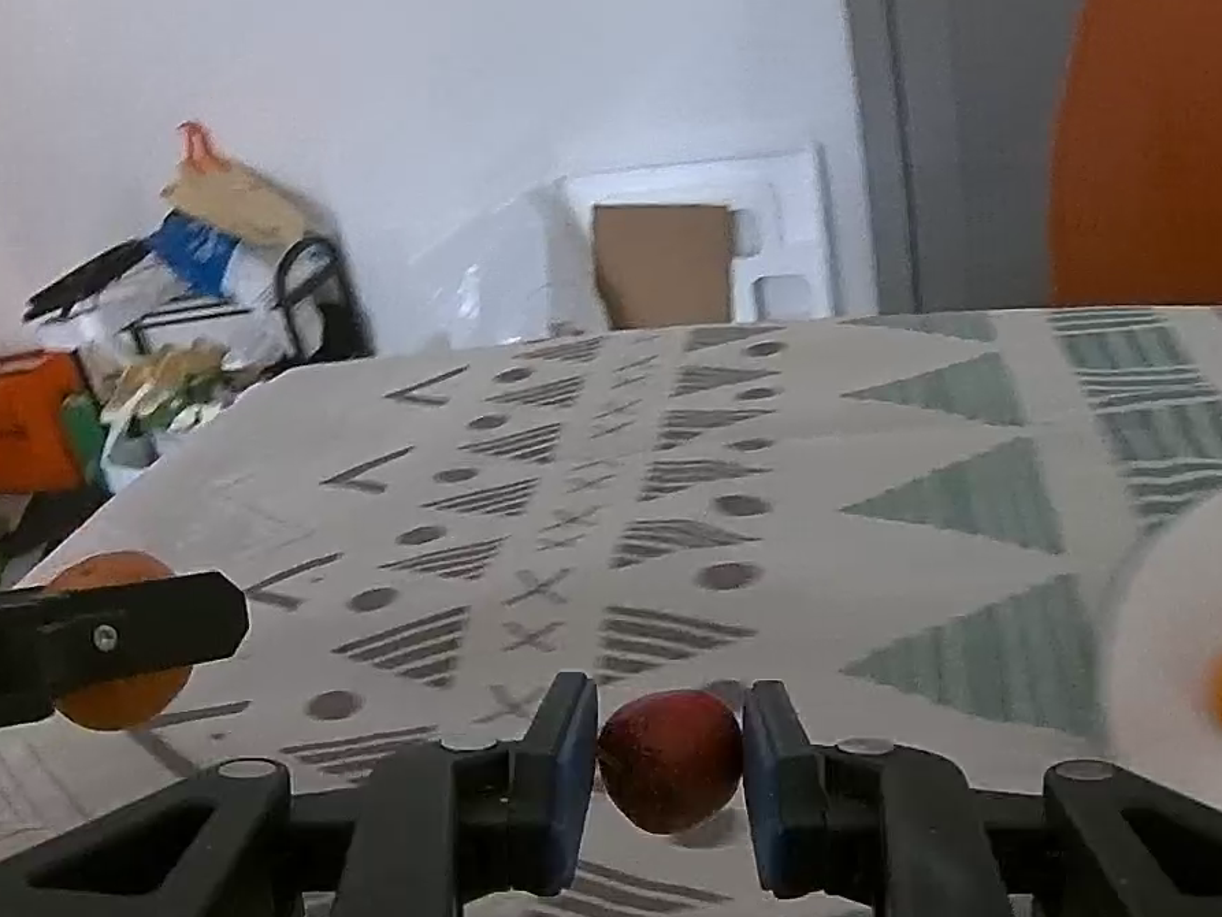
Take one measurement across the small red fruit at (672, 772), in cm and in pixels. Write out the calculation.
True span ≈ 1.8 cm
Endpoints: (661, 693), (681, 833)
Span in pixels = √((681 - 661)² + (833 - 693)²) = 141 px
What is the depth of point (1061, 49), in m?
1.447
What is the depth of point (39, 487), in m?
2.137
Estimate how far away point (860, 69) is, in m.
1.537
